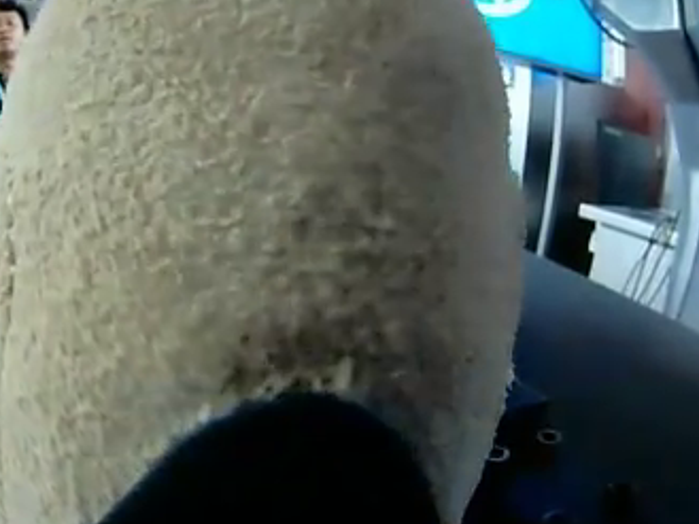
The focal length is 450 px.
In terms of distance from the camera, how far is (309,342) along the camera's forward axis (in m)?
0.044

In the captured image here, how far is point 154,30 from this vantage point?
0.038 m

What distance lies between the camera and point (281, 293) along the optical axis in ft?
0.139

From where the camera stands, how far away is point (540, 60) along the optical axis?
1552 millimetres

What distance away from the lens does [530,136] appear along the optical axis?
1978 mm

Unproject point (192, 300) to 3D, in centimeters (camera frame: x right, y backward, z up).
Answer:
(-1.4, -4.0, -0.4)

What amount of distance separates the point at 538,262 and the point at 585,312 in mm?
126

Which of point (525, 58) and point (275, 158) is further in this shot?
point (525, 58)

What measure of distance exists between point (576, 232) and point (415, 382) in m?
2.317

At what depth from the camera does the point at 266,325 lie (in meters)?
0.042

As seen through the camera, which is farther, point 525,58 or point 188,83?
point 525,58

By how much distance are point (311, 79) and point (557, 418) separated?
0.178 meters

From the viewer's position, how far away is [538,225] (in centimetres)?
201.1

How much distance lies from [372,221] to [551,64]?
1900 mm

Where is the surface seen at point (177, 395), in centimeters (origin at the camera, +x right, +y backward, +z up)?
(-1.6, -4.0, -1.3)

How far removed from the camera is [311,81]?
4.3 centimetres

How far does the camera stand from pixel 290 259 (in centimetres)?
4.3

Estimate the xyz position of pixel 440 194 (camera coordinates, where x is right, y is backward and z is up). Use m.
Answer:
(0.010, -0.050, 0.007)

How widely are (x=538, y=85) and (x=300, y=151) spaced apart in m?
2.207

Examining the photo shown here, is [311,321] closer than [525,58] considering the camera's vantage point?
Yes

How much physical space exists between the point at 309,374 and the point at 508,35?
1790 mm
